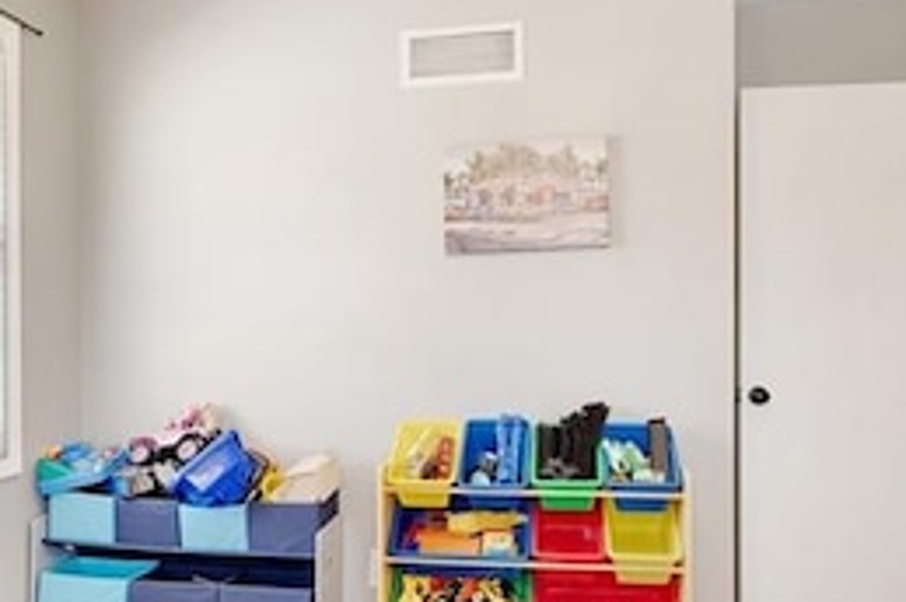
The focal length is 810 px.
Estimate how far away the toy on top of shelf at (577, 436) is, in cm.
243.4
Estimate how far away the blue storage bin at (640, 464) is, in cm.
231.7
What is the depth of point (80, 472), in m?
2.729
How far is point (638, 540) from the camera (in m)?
2.369
